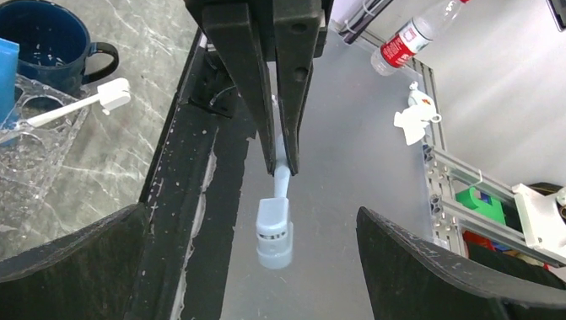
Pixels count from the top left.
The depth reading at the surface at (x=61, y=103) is 34 centimetres.
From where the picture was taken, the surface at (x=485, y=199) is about 83 centimetres away.
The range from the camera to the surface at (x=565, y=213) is 79 centimetres.
